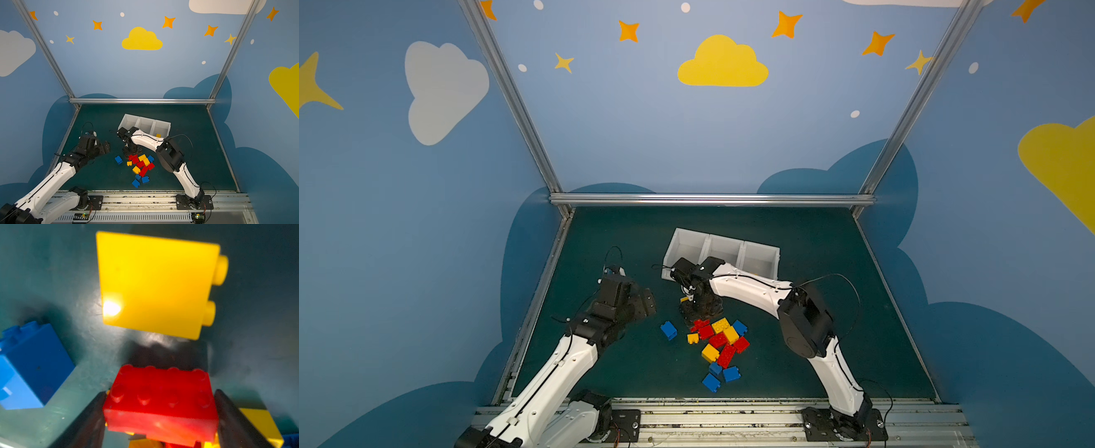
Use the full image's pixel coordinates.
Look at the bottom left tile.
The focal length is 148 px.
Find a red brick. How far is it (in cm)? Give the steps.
Position in the image: (161, 412)
Opposite edges: (109, 392), (216, 412)
Size in pixels = √((216 − 109)² + (412 − 392)²) = 109 px
Actual size ≈ 6.0 cm
Depth = focal length × actual size / size in pixels = 148 × 6.0 / 109 = 8.1 cm
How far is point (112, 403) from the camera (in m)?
0.084
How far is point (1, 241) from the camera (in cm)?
8.4
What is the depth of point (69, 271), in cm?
8.7
